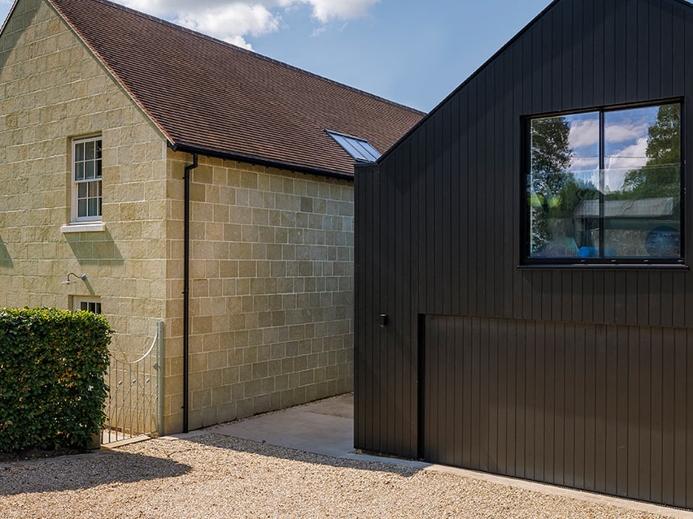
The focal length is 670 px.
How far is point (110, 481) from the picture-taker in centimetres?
790

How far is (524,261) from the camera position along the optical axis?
8602mm

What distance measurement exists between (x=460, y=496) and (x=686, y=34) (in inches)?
227

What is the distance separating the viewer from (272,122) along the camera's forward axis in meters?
14.2

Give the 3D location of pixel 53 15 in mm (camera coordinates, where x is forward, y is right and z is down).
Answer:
(12303, -5721, -4776)

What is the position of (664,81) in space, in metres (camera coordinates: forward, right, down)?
(7.73, 3.56, -2.04)

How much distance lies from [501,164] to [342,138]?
8.27 meters

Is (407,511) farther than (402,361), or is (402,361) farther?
(402,361)

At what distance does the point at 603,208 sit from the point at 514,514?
3576 millimetres

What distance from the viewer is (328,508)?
24.0 feet

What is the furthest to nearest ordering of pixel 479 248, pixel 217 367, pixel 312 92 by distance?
1. pixel 312 92
2. pixel 217 367
3. pixel 479 248

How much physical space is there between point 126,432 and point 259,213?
175 inches

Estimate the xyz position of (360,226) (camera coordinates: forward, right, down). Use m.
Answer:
(9.89, 0.18, -0.52)

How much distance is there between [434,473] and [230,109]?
8.07 m

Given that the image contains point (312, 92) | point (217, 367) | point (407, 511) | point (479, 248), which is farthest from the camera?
point (312, 92)

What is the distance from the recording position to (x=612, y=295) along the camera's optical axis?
26.4ft

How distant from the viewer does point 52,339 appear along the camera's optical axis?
885 cm

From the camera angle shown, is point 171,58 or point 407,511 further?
point 171,58

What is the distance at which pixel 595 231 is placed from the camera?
8151 millimetres

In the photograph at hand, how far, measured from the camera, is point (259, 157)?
1201 centimetres

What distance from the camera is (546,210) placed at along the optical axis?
8.45 metres

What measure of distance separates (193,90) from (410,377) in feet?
23.7
